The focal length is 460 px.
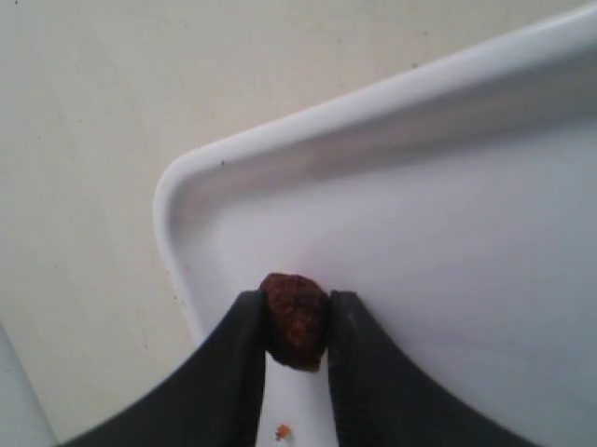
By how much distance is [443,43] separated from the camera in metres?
0.092

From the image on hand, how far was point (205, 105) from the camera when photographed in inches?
5.24

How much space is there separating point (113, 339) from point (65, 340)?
4.7 centimetres

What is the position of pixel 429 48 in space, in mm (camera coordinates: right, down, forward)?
(27, -31, 94)

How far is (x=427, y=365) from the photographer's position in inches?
4.60

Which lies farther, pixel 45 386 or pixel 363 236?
pixel 45 386

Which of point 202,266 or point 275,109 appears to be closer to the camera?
point 275,109

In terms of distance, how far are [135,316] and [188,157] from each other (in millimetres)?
91

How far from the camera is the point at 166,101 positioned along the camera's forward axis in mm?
143

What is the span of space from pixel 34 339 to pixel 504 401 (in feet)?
0.821

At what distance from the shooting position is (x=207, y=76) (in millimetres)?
130

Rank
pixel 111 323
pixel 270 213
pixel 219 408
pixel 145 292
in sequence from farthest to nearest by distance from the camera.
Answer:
pixel 111 323 → pixel 145 292 → pixel 270 213 → pixel 219 408

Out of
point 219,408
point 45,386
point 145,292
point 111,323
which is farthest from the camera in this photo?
point 45,386

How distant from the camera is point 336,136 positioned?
109mm

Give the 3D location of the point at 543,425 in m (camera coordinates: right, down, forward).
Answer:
(0.056, 0.050, 0.105)

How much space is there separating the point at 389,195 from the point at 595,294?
1.77 inches

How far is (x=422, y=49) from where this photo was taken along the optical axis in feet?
0.310

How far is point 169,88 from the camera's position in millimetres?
140

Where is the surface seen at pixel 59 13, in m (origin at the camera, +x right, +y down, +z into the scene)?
(-0.082, -0.065, 0.159)

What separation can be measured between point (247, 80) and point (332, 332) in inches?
2.68

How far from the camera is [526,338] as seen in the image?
0.330 ft

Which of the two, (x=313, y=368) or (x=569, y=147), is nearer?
(x=569, y=147)
